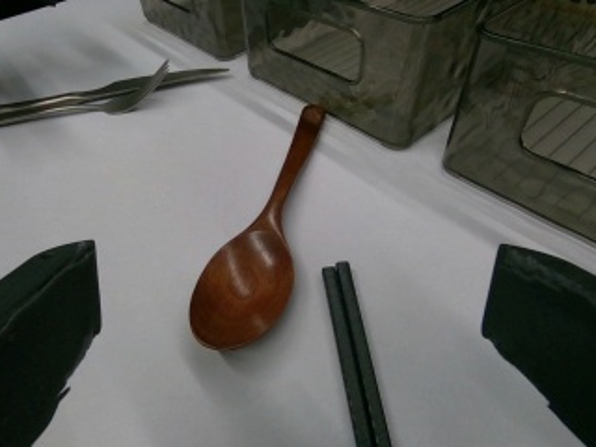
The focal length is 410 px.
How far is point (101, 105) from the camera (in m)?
0.316
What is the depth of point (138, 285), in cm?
19.5
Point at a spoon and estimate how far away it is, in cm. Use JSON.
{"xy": [244, 284], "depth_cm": 17.3}
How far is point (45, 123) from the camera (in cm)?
31.0
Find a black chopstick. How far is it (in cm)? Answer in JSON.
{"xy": [365, 392], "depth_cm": 14.7}
